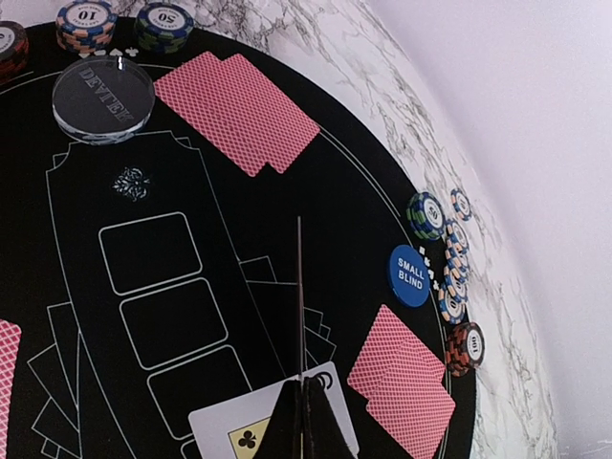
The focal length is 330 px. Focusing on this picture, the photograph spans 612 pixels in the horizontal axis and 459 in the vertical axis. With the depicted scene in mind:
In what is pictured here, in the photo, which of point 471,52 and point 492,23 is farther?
point 471,52

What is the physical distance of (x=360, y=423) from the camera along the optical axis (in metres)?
0.173

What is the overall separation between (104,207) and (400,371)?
8.12 inches

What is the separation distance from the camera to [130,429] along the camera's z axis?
111 millimetres

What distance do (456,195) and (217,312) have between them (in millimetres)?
294

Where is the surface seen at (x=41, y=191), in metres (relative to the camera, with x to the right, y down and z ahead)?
(-0.122, -0.017, 0.123)

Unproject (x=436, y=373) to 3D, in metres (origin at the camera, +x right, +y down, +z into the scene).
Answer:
(0.107, 0.113, 0.223)

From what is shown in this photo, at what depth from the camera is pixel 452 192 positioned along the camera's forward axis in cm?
33.9

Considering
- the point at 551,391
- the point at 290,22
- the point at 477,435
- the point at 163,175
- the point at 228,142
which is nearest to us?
the point at 163,175

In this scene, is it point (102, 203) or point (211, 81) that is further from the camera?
point (211, 81)

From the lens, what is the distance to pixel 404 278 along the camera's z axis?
0.764ft

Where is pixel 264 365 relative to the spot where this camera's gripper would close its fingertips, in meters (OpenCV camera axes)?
(-0.018, 0.018, 0.063)

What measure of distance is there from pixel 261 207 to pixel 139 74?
110 millimetres

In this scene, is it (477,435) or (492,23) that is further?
(492,23)

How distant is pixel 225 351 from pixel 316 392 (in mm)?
80

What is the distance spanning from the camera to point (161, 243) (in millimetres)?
150

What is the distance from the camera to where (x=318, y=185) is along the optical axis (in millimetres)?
222

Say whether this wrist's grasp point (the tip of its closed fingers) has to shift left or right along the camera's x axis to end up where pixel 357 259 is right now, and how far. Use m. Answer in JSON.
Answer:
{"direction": "right", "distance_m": 0.038}

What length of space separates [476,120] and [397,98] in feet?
0.488

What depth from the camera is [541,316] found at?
1.278ft

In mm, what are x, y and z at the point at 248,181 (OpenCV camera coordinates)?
(-29, -27, 192)

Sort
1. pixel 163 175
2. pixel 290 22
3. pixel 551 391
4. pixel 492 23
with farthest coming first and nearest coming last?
pixel 551 391
pixel 492 23
pixel 290 22
pixel 163 175

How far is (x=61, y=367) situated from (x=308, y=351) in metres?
0.125

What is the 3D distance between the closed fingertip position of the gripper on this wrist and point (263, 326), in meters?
0.074

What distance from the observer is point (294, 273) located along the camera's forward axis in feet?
0.614

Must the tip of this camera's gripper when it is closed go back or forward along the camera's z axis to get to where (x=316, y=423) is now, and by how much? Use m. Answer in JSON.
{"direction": "back", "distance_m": 0.025}

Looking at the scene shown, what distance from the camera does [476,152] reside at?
418 millimetres
